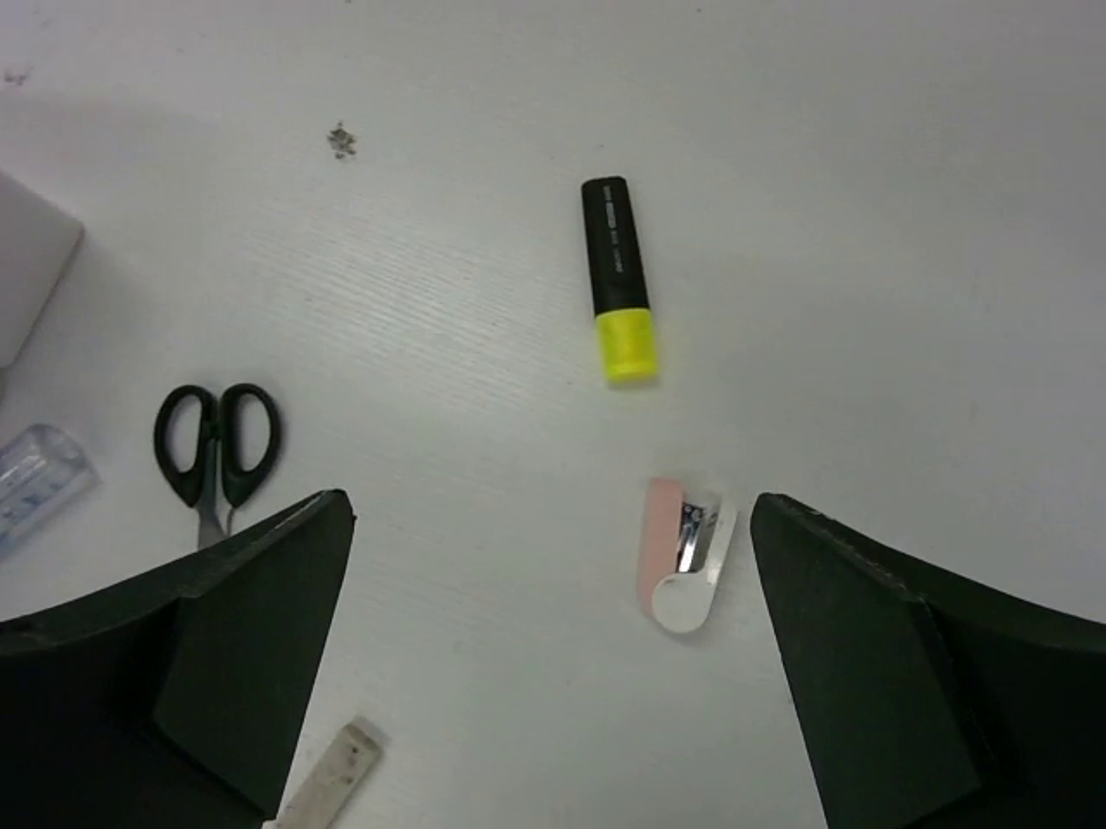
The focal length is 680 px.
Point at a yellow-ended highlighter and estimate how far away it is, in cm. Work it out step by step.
Pixel: (624, 318)
Edges: (602, 178), (633, 380)
Size in the image = √((633 − 602)² + (380 − 178)²) = 204 px
Actual size ≈ 10.4 cm
Distance from the camera = focal length × actual size / size in the image = 680 × 10.4 / 204 = 34.7 cm
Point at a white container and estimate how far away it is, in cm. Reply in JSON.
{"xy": [40, 237], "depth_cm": 34.2}
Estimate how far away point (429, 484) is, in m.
0.334
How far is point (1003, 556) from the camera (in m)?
0.316
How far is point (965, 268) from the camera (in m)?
0.338
